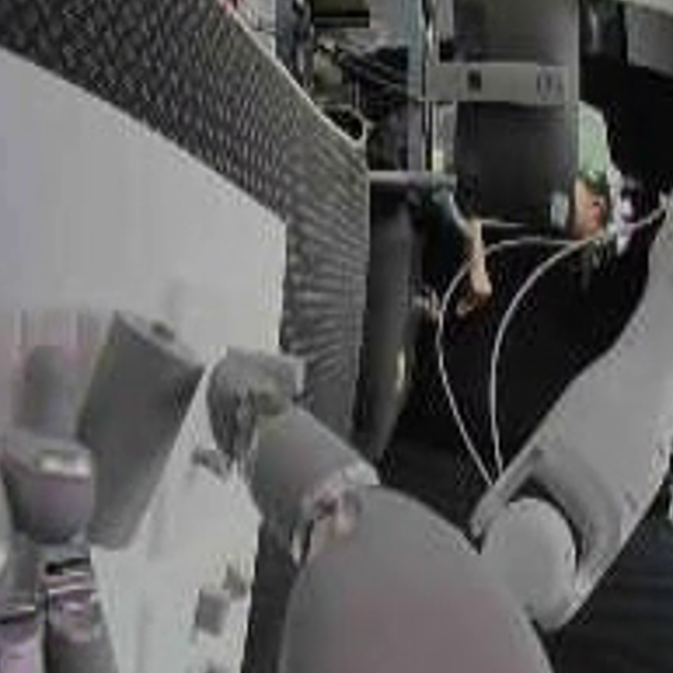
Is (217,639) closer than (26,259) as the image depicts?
No

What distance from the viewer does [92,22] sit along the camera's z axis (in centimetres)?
15.5

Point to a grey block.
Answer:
(141,420)

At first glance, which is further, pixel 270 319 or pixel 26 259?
pixel 270 319

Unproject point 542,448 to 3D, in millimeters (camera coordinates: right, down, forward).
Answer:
(203, 74, 453)

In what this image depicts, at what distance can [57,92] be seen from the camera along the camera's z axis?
5.42 inches

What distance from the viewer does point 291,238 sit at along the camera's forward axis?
0.377 meters

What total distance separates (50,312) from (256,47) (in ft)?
0.766

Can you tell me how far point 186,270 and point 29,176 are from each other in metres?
0.099

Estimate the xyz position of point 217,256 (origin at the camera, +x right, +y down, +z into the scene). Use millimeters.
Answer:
(-62, -36, 254)

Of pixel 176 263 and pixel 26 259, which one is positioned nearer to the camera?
pixel 26 259

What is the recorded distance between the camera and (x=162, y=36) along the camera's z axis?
0.200 metres

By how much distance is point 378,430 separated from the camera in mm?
1364

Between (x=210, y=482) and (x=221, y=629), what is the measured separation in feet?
0.230

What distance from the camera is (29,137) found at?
0.126 meters

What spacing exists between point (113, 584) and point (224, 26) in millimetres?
254

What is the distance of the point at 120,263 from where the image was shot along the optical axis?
0.172 metres

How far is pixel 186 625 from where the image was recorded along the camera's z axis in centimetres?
24.3
